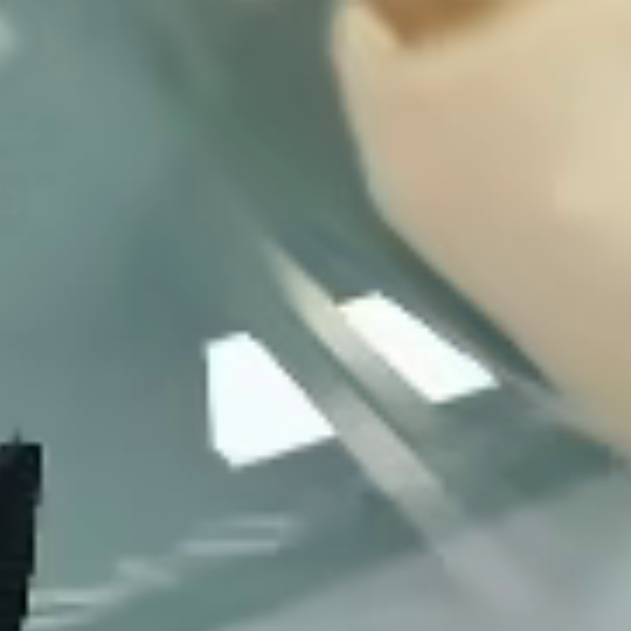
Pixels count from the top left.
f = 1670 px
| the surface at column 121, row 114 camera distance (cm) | 26 |
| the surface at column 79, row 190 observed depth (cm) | 26 |
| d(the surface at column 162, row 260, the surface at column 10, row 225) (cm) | 3 |
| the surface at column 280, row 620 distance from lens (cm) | 31 |
